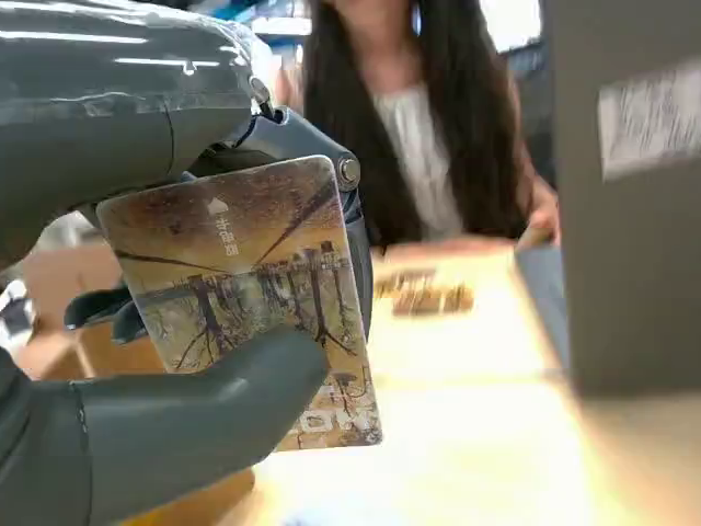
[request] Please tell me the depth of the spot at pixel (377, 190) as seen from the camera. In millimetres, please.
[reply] 677 millimetres.
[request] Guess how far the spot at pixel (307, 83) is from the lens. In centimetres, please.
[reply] 66.2 centimetres.
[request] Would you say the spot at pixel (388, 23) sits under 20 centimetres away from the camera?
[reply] Nope.
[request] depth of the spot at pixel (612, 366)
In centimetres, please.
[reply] 24.9 centimetres.
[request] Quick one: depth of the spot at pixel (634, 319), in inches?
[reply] 9.4 inches.
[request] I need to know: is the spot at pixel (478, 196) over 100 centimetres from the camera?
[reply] Nope.
